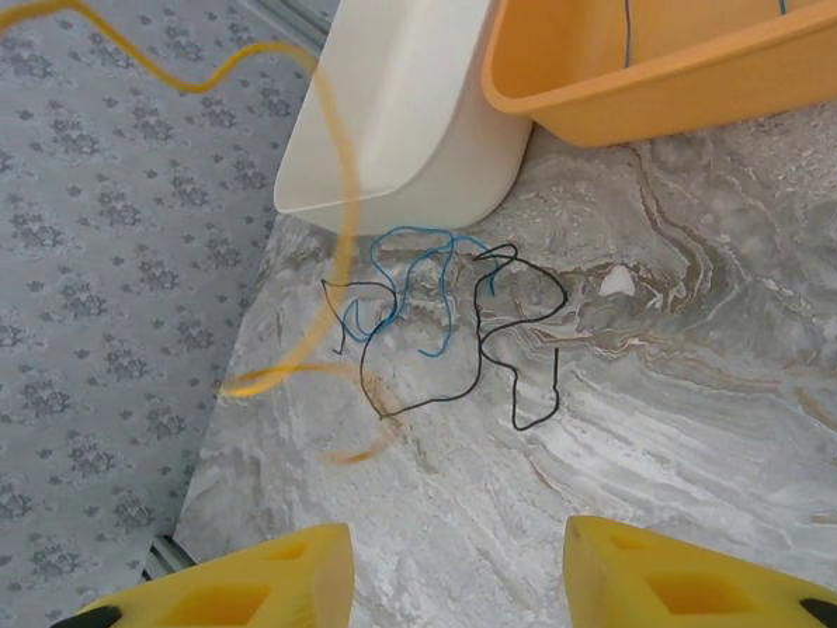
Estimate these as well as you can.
1. If the robot kept only the left half of the image, would the part of the orange tray at (712, 62) still be visible?
A: yes
B: no
B: no
2. Someone sees this photo directly on a screen. Which half, left or right, should they look at to find the part of the orange tray at (712, 62)?
A: right
B: left
A: right
